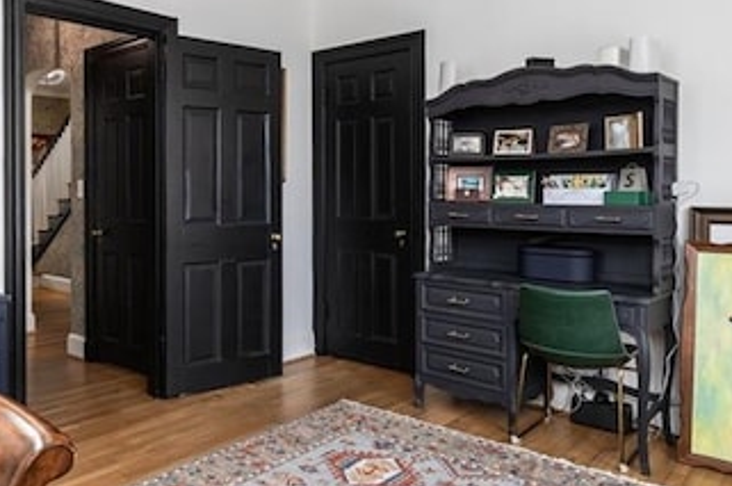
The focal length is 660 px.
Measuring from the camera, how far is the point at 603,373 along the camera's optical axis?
380 cm

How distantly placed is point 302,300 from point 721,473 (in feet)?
9.10

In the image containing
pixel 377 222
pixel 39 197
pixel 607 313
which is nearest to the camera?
pixel 607 313

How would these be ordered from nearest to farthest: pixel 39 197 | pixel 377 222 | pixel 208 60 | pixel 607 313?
pixel 607 313, pixel 208 60, pixel 377 222, pixel 39 197

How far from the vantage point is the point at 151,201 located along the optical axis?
4171mm

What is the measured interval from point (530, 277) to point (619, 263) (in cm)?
46

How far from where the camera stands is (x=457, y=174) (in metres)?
4.08

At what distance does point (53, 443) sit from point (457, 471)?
258 centimetres

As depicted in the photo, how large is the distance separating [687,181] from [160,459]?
294cm

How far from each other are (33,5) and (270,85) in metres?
1.59

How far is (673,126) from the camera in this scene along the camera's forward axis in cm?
352

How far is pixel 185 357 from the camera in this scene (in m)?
3.96

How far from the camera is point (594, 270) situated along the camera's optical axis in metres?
3.70

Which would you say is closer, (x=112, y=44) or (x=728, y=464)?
(x=728, y=464)

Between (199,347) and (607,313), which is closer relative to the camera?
(607,313)

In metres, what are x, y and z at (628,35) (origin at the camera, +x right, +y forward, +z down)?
(1.38, 3.69, -1.12)

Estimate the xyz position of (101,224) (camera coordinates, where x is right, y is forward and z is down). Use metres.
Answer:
(-1.95, 4.64, -0.14)

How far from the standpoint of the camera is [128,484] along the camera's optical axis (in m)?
2.74

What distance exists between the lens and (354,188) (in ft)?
15.8

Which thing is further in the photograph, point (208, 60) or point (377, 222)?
point (377, 222)

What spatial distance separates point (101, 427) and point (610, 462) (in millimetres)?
2498

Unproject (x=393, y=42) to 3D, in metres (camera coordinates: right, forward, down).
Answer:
(0.17, 4.50, -1.38)

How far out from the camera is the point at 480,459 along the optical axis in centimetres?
317
